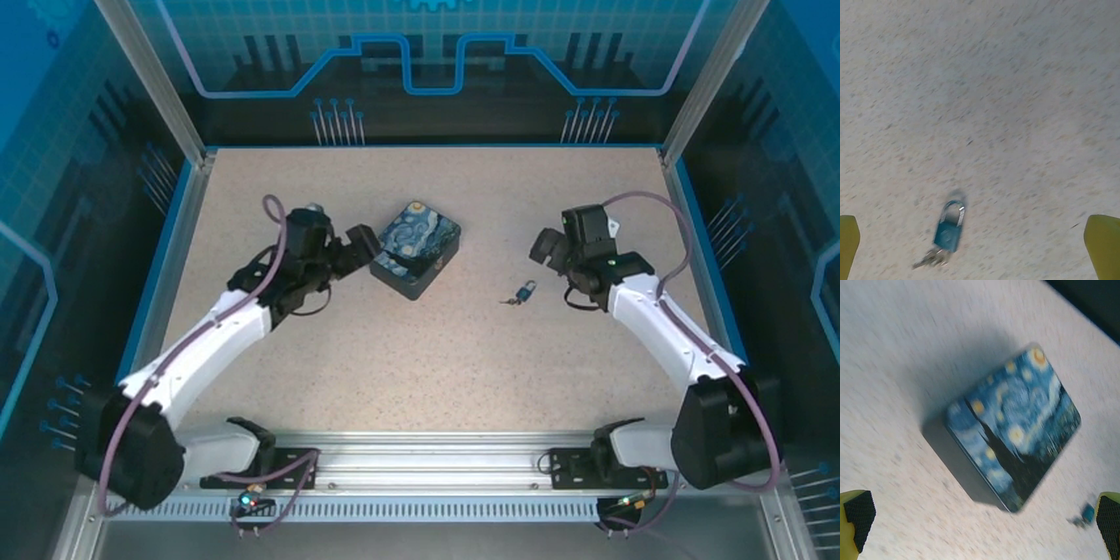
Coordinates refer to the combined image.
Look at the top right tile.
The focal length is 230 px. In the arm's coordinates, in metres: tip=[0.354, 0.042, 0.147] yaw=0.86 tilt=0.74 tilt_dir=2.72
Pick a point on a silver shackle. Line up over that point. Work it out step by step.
Silver shackle: at (961, 216)
Going straight down, the gripper lands at: (1006, 210)
Gap right in the picture ≈ -0.046 m
Gap up in the picture ≈ -0.006 m
Picture right, in the arm's axes = (cos(yaw), sin(yaw)) = (cos(0.86), sin(0.86)) = (0.652, 0.758)
Picture up, in the arm's axes = (-sin(yaw), cos(yaw)) = (-0.758, 0.652)
Move = gap right × picture right + gap up × picture up = -0.046 × (0.652, 0.758) + (-0.006) × (-0.758, 0.652) = (-0.025, -0.039) m
Target = tip + move = (0.354, 0.042) + (-0.025, -0.039) = (0.329, 0.003) m
Length of the move = √((-0.025)² + (-0.039)²) = 0.046 m
Lined up before the move (within 0.02 m)? 0.046 ≥ 0.02, so no
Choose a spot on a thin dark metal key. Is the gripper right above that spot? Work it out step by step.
Thin dark metal key: at (930, 257)
Going straight down, the gripper lands at: (1006, 210)
Gap right in the picture ≈ -0.079 m
Gap up in the picture ≈ -0.047 m
Picture right, in the arm's axes = (cos(yaw), sin(yaw)) = (cos(0.86), sin(0.86)) = (0.652, 0.758)
Picture up, in the arm's axes = (-sin(yaw), cos(yaw)) = (-0.758, 0.652)
Move = gap right × picture right + gap up × picture up = -0.079 × (0.652, 0.758) + (-0.047) × (-0.758, 0.652) = (-0.016, -0.091) m
Target = tip + move = (0.354, 0.042) + (-0.016, -0.091) = (0.338, -0.049) m
Length of the move = √((-0.016)² + (-0.091)²) = 0.092 m
Lined up (within 0.02 m)? 0.092 ≥ 0.02, so no
